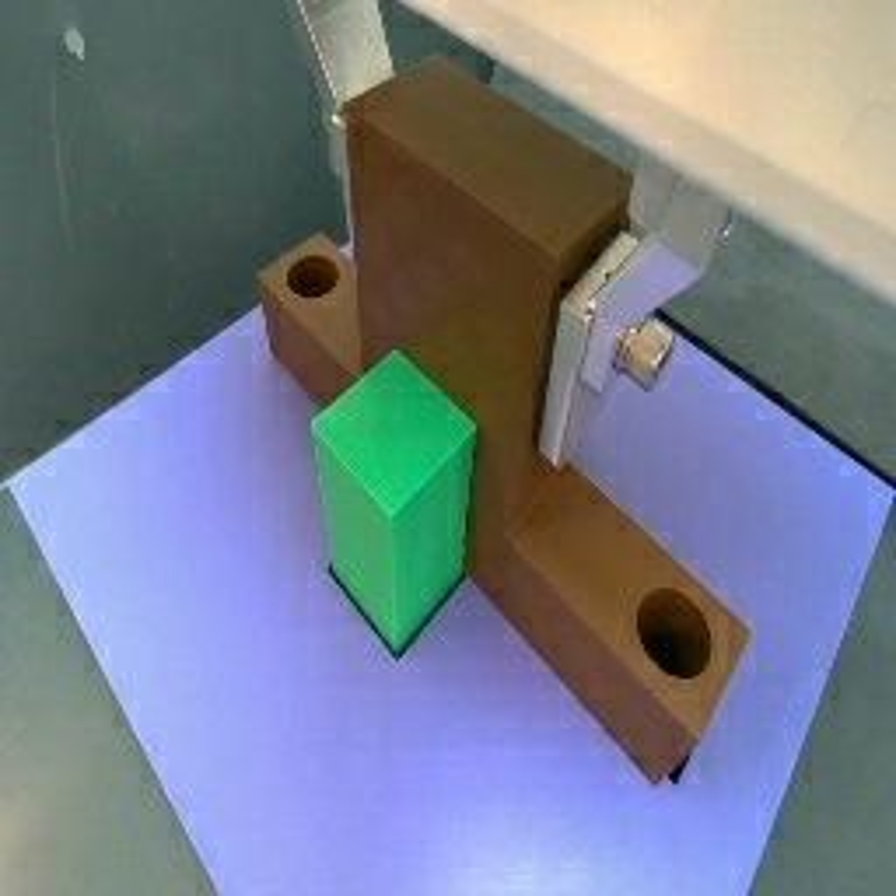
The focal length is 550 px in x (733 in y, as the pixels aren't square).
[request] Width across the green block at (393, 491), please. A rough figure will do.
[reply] 4 centimetres
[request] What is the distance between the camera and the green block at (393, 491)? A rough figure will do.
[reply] 13 centimetres
